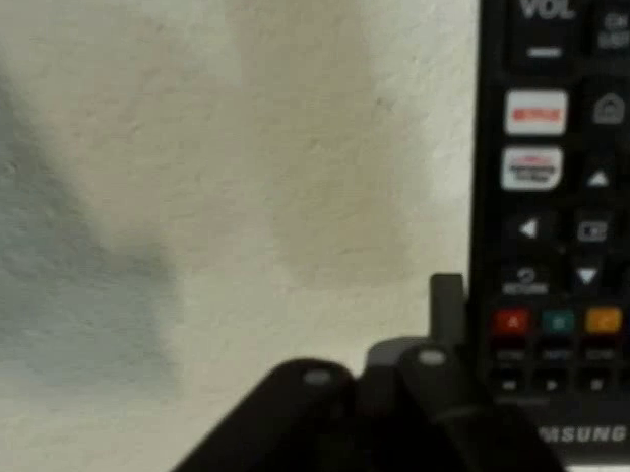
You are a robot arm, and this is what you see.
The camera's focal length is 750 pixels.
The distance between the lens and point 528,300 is 140 mm.
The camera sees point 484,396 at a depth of 110 mm.
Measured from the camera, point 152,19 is 235 mm away.
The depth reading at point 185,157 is 241 mm.
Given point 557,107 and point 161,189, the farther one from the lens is point 161,189.
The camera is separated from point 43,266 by 241 mm.
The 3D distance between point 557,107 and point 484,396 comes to 52 mm.
